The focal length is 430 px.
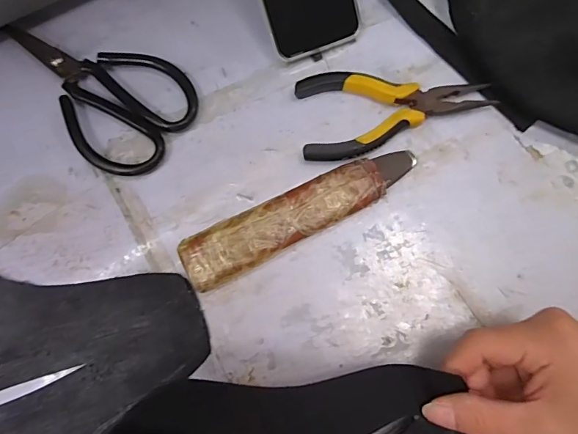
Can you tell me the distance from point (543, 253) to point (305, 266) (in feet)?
0.594

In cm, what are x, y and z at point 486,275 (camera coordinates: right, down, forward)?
(14.8, 4.4, 31.9)

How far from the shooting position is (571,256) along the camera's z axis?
32.4 cm

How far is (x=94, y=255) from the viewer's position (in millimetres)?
323

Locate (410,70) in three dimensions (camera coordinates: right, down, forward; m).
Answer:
(0.102, -0.124, 0.358)

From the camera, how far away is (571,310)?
0.316 m

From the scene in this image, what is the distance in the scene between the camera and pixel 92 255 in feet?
1.061

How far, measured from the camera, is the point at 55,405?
0.294 metres

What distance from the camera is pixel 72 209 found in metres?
0.329

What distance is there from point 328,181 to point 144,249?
14.9 centimetres

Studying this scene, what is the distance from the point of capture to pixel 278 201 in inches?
12.44

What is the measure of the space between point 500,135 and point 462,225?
0.273 ft

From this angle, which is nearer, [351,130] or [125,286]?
[125,286]

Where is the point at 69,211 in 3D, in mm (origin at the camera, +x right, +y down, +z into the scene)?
(-170, -4, 329)

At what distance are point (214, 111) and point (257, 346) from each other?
7.46 inches

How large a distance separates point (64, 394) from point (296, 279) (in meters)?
0.181

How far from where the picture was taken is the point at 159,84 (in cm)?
35.5

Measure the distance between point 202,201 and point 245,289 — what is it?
7.7 cm

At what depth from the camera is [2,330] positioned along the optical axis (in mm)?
300

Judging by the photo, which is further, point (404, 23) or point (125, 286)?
point (404, 23)
